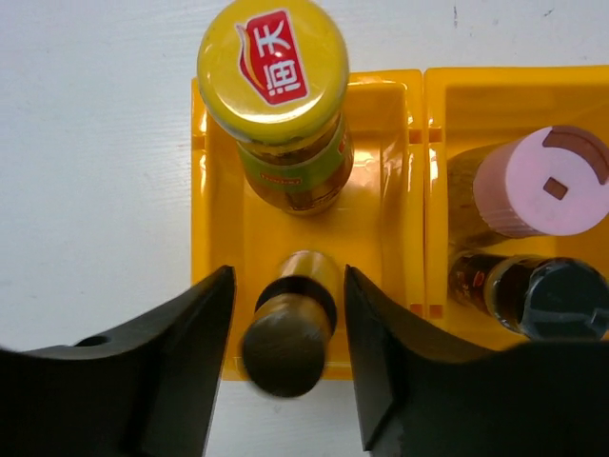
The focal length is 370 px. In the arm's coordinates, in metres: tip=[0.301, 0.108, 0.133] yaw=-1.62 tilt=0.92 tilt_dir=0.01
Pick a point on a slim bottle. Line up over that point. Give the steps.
Slim bottle: at (286, 344)
Going straight down, the gripper lands at: (289, 275)
Gap right in the image ≈ 0.005 m
Gap up in the image ≈ -0.018 m
Image right, in the arm's axes = (cos(yaw), sin(yaw)) = (cos(-1.62), sin(-1.62)) = (-0.049, -0.999)
Image up, in the arm's axes = (-sin(yaw), cos(yaw)) = (0.999, -0.049)
Move = gap right × image right + gap up × image up = 0.005 × (-0.049, -0.999) + (-0.018) × (0.999, -0.049) = (-0.018, -0.004) m
Goal = tip + move = (0.301, 0.108) + (-0.018, -0.004) = (0.283, 0.104) m
Length of the move = √((-0.018)² + (-0.004)²) = 0.018 m
Lined up before the move (within 0.02 m)? 0.018 < 0.02, so yes
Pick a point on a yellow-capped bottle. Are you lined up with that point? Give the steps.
Yellow-capped bottle: at (273, 77)
Going straight down, the gripper lands at: (289, 275)
Gap right in the image ≈ 0.006 m, after correcting for the viewing angle (in raw pixels, the point is left of the landing spot)
Gap up in the image ≈ 0.047 m
Image right, in the arm's axes = (cos(yaw), sin(yaw)) = (cos(-1.62), sin(-1.62)) = (-0.049, -0.999)
Image up, in the arm's axes = (-sin(yaw), cos(yaw)) = (0.999, -0.049)
Move = gap right × image right + gap up × image up = 0.006 × (-0.049, -0.999) + 0.047 × (0.999, -0.049) = (0.047, -0.008) m
Goal = tip + move = (0.301, 0.108) + (0.047, -0.008) = (0.348, 0.100) m
Length of the move = √(0.047² + (-0.008)²) = 0.048 m
Lined up (within 0.02 m)? 0.048 ≥ 0.02, so no
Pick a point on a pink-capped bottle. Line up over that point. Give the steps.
Pink-capped bottle: at (547, 182)
Going straight down, the gripper lands at: (289, 275)
Gap right in the image ≈ 0.106 m
Gap up in the image ≈ 0.039 m
Image right, in the arm's axes = (cos(yaw), sin(yaw)) = (cos(-1.62), sin(-1.62)) = (-0.049, -0.999)
Image up, in the arm's axes = (-sin(yaw), cos(yaw)) = (0.999, -0.049)
Move = gap right × image right + gap up × image up = 0.106 × (-0.049, -0.999) + 0.039 × (0.999, -0.049) = (0.034, -0.108) m
Goal = tip + move = (0.301, 0.108) + (0.034, -0.108) = (0.335, 0.000) m
Length of the move = √(0.034² + (-0.108)²) = 0.113 m
Lined up before the move (within 0.02 m)? 0.113 ≥ 0.02, so no
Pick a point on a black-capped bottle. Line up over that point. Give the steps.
Black-capped bottle: at (552, 298)
Going straight down, the gripper lands at: (289, 275)
Gap right in the image ≈ 0.110 m
Gap up in the image ≈ -0.009 m
Image right, in the arm's axes = (cos(yaw), sin(yaw)) = (cos(-1.62), sin(-1.62)) = (-0.049, -0.999)
Image up, in the arm's axes = (-sin(yaw), cos(yaw)) = (0.999, -0.049)
Move = gap right × image right + gap up × image up = 0.110 × (-0.049, -0.999) + (-0.009) × (0.999, -0.049) = (-0.014, -0.109) m
Goal = tip + move = (0.301, 0.108) + (-0.014, -0.109) = (0.287, -0.001) m
Length of the move = √((-0.014)² + (-0.109)²) = 0.110 m
Lined up before the move (within 0.02 m)? 0.110 ≥ 0.02, so no
